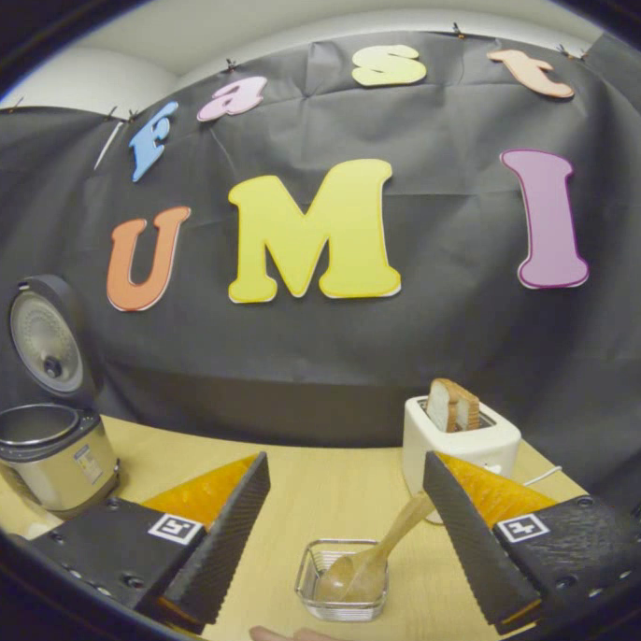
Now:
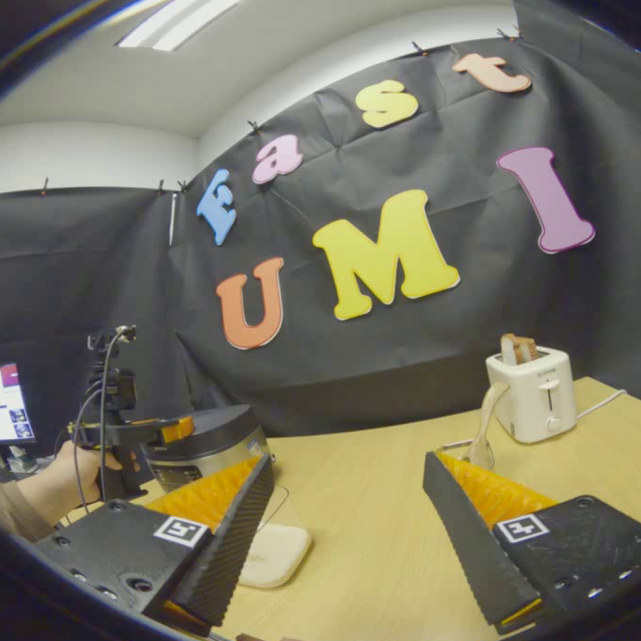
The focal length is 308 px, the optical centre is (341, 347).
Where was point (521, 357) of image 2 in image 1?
[456, 420]
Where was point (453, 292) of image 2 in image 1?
[386, 303]
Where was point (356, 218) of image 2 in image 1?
[291, 177]
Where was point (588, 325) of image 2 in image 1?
[539, 383]
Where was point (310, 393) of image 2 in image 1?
[177, 387]
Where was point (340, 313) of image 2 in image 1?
[235, 293]
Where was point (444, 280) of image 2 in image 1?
[379, 284]
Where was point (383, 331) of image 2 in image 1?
[283, 330]
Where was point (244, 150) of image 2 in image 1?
[206, 86]
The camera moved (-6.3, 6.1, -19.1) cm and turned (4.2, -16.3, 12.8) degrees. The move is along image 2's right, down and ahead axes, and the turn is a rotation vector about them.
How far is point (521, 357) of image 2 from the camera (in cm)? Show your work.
Same point in image 1: (456, 420)
Lens distortion: too large to triangulate
Depth by eye ≈ 51.4 cm
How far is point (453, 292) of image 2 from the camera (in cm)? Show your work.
Same point in image 1: (386, 303)
Lens distortion: too large to triangulate
Depth by eye ≈ 69.9 cm
